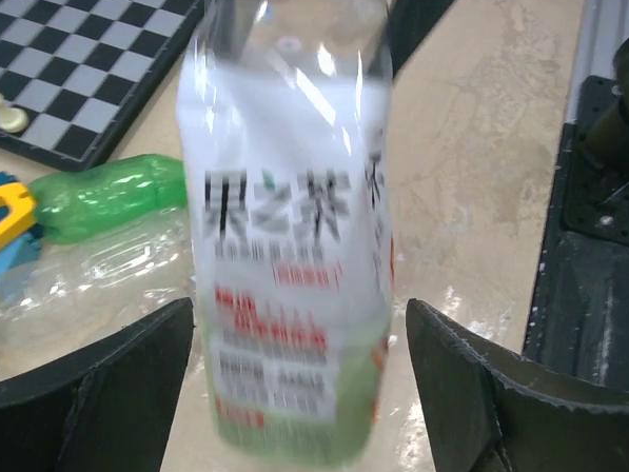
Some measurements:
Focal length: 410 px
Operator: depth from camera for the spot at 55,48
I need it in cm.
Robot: 45.8
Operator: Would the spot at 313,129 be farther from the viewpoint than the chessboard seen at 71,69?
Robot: nope
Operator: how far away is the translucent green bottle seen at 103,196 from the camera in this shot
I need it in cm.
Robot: 34.4
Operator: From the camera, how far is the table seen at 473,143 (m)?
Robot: 0.429
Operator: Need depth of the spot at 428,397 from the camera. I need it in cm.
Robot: 12.3
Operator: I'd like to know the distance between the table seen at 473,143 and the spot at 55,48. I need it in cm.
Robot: 46.9
